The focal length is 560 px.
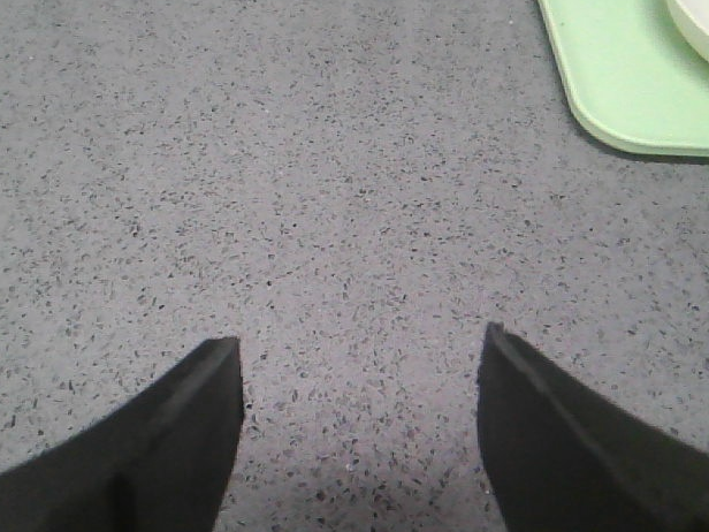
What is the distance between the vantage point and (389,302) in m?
0.237

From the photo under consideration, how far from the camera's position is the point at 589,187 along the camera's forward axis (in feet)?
0.915

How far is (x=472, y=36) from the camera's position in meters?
0.344

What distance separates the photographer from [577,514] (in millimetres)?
80

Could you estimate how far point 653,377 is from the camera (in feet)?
0.740

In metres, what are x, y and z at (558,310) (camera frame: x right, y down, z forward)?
(0.086, 0.019, 0.239)

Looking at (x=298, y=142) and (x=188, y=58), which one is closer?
(x=298, y=142)

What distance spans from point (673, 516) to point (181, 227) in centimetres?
22.6

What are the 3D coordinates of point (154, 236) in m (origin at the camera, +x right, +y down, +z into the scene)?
(-0.088, -0.013, 0.250)

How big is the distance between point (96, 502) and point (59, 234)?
21.2cm

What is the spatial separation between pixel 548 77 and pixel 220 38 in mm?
194

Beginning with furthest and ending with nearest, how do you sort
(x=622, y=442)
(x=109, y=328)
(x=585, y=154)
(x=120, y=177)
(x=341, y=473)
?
(x=585, y=154) → (x=120, y=177) → (x=109, y=328) → (x=341, y=473) → (x=622, y=442)

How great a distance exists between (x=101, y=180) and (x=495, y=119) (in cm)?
20.2

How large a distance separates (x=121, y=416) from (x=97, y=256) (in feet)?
0.587

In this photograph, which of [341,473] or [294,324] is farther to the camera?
[294,324]

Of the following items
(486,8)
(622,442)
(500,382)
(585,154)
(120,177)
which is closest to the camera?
(622,442)

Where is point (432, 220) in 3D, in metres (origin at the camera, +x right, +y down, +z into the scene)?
(0.036, -0.021, 0.262)

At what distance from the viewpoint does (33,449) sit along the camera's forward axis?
20.0 centimetres

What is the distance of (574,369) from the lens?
22.5 centimetres

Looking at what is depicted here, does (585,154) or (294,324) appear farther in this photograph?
(585,154)

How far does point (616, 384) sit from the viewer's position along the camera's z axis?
223mm

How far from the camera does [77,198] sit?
0.260 m
